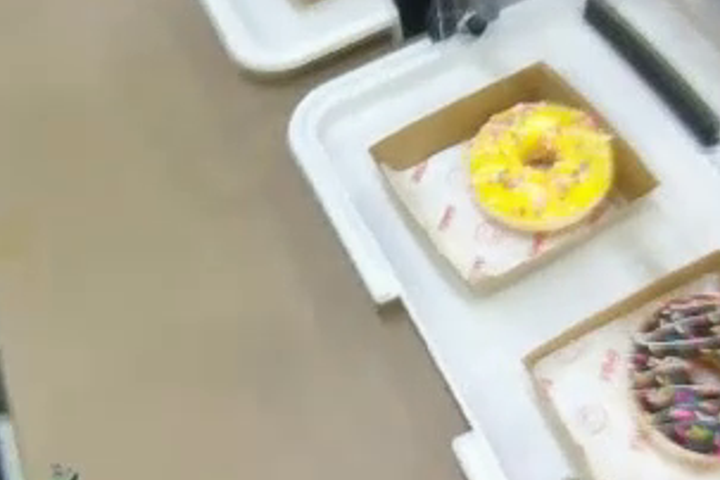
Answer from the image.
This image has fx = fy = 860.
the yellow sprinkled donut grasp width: 9.1 cm
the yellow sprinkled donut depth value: 54.1 cm
